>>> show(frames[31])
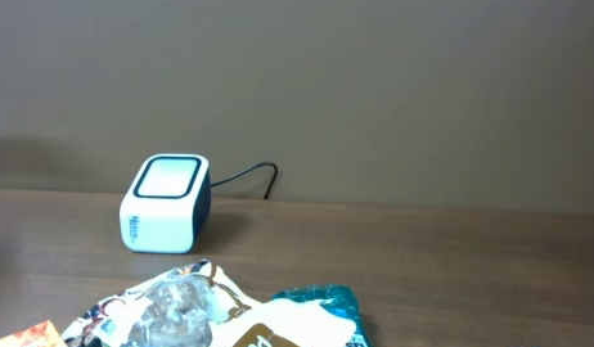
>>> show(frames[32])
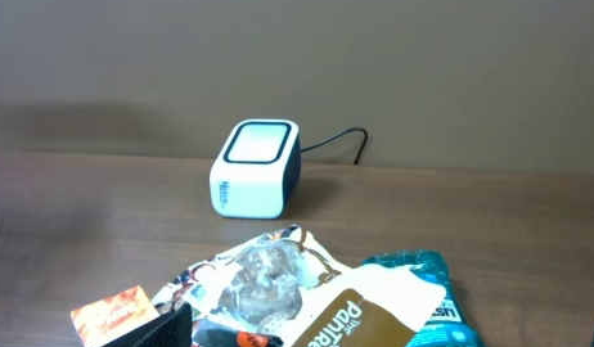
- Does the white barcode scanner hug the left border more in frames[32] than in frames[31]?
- No.
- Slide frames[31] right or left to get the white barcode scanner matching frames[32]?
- Right.
